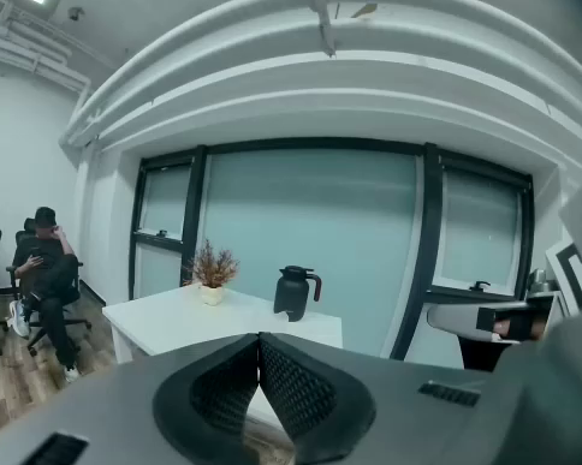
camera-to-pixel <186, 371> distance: 53mm
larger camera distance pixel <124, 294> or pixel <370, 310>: Pixel <124, 294>
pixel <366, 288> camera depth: 1123mm
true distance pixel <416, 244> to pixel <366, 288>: 418mm
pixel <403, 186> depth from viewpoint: 1092mm
